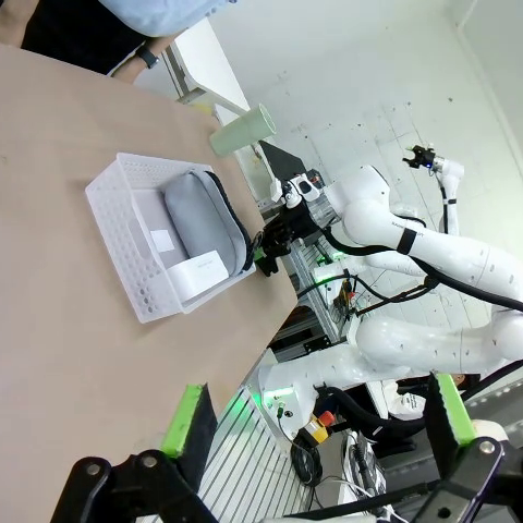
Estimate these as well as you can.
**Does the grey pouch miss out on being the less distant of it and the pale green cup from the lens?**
no

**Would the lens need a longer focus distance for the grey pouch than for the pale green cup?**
no

